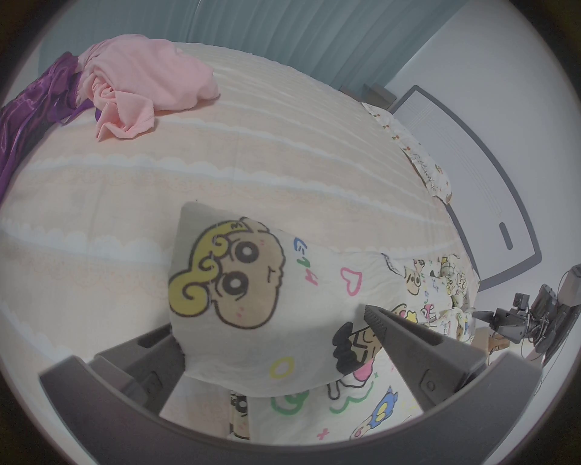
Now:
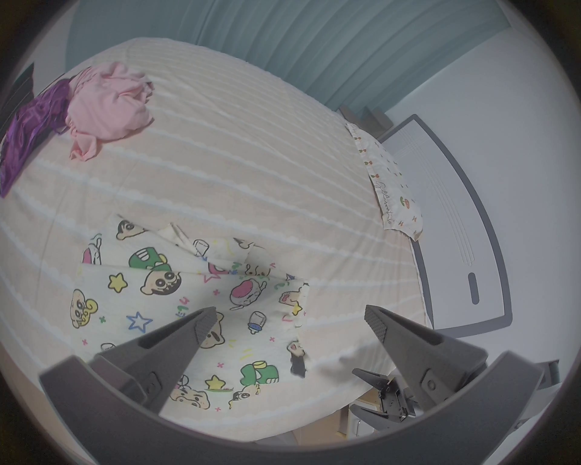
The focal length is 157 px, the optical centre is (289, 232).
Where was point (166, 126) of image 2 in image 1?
[243, 101]
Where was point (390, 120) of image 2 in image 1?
[392, 94]
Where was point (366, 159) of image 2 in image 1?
[392, 134]
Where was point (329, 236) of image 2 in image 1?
[417, 207]
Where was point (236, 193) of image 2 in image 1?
[359, 172]
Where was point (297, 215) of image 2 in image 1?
[397, 190]
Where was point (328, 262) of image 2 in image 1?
[427, 230]
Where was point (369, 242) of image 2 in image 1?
[431, 208]
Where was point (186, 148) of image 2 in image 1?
[287, 124]
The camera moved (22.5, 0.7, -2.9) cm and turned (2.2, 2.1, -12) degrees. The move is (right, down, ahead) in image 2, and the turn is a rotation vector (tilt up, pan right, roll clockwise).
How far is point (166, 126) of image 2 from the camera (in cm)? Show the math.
Match in image 1: (243, 101)
Lens distortion: too large to triangulate
Depth by eye ≈ 24.0 cm
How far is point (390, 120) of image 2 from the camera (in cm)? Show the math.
Match in image 1: (392, 94)
Lens distortion: too large to triangulate
Depth by eye ≈ 104.1 cm
